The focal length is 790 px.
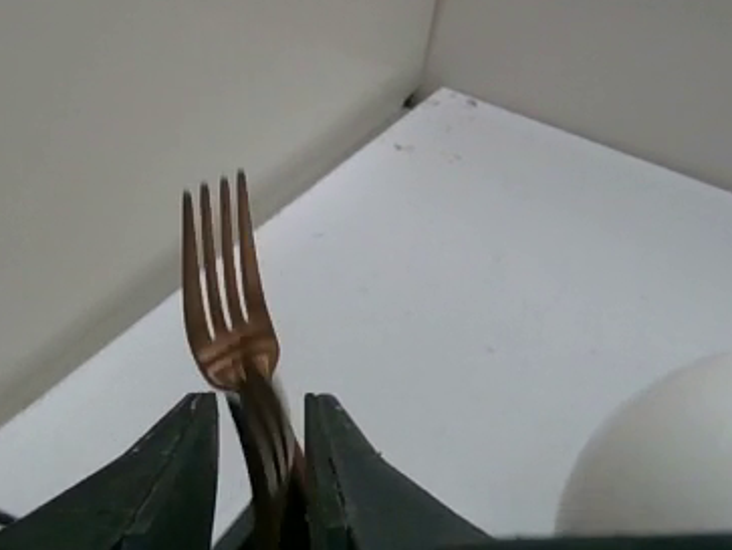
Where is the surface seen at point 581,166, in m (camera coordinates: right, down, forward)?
(0.161, -0.081, 0.622)

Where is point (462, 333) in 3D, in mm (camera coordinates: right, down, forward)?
(55, 34, 465)

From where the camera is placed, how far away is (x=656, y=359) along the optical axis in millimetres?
470

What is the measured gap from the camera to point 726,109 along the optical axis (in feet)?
1.944

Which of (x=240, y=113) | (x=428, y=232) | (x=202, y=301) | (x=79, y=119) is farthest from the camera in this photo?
(x=428, y=232)

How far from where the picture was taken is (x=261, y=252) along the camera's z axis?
1.634ft

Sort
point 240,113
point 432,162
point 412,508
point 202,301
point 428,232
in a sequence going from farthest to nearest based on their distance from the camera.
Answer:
point 432,162, point 428,232, point 240,113, point 202,301, point 412,508

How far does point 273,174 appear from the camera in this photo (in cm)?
53.6

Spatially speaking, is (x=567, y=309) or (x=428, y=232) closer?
(x=567, y=309)

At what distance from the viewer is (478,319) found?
476mm

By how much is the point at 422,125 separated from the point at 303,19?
0.582 feet

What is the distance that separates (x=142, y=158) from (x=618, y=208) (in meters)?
0.345

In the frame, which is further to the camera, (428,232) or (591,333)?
(428,232)

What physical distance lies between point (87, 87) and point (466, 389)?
246mm

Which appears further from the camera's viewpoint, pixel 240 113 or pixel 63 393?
pixel 240 113

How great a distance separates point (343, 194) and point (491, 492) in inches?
9.81

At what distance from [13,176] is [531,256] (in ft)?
1.075

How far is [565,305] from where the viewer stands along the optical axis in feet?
1.626

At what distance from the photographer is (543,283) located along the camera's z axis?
0.510 meters

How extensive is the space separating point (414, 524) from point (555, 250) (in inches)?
18.60

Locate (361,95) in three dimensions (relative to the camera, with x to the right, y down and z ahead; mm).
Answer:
(-5, -135, 609)

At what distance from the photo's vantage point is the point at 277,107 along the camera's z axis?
1.655 ft

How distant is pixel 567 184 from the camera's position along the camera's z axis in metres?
0.600
